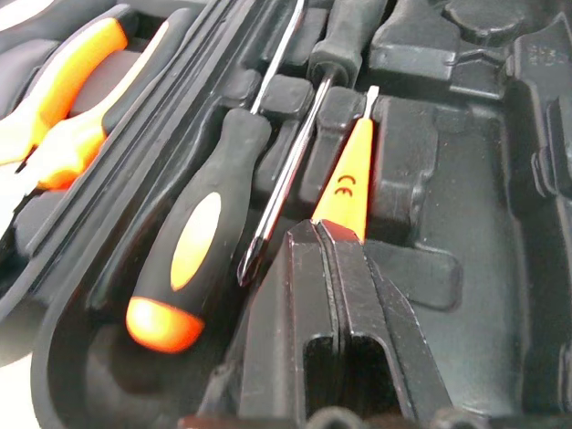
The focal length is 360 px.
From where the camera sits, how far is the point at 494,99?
0.146 meters

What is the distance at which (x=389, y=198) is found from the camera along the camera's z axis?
0.368ft

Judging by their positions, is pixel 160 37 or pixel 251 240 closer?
pixel 251 240

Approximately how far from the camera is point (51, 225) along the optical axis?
0.331 feet

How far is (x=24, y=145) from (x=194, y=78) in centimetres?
6.4

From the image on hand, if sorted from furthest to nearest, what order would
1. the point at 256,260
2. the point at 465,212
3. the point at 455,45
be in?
the point at 455,45 → the point at 465,212 → the point at 256,260

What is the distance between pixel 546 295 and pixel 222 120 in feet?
0.393

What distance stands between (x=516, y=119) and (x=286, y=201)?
3.76 inches

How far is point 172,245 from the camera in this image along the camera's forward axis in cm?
9.9

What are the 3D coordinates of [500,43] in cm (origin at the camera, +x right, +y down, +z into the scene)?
(9.4, -7.5, 15.5)

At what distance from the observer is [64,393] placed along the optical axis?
0.274 feet

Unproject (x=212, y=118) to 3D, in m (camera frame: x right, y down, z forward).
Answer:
(-0.027, -0.035, 0.132)

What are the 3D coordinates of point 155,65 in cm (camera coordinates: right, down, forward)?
(-5.1, -5.9, 14.0)

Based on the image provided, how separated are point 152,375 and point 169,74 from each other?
105 millimetres

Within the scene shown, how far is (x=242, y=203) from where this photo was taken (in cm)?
11.0

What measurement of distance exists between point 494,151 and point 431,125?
1.39 inches

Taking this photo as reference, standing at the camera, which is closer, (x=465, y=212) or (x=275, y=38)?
(x=465, y=212)

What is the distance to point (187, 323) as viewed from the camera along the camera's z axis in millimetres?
94

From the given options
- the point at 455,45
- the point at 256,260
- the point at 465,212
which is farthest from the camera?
the point at 455,45

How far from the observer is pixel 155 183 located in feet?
0.376

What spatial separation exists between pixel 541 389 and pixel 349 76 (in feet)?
0.401

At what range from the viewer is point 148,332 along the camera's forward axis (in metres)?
0.092

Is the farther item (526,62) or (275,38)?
(275,38)
